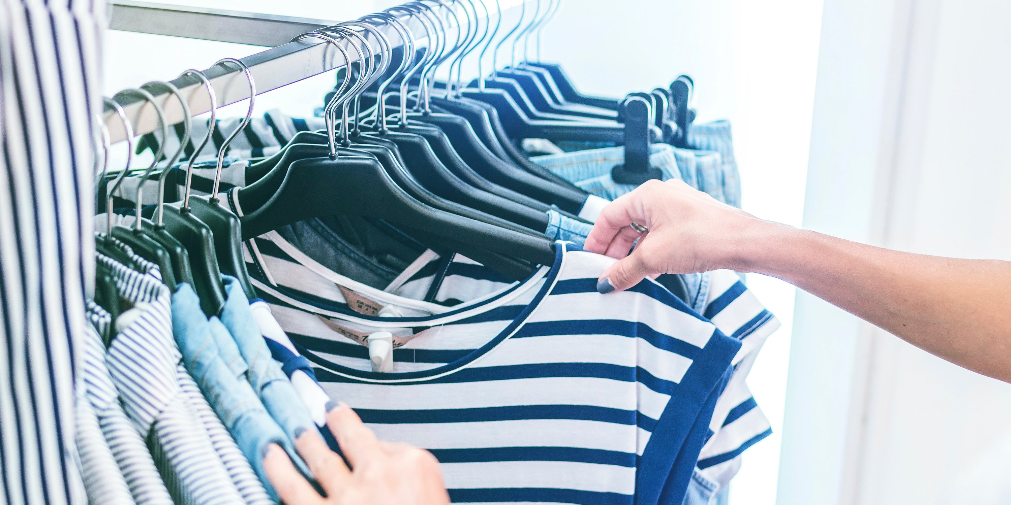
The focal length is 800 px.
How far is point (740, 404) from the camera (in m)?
0.681
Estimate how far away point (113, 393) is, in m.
0.424
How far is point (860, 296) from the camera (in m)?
0.614
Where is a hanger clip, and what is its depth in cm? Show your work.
Location: (637, 143)
Edges: (635, 184), (638, 96)
Size in the image = sqrt((638 - 635)^2 + (184 - 96)^2) = 88 px
Actual size ≈ 9.0 cm
Depth = focal length * actual size / size in the image = 800 * 9.0 / 88 = 81.8 cm
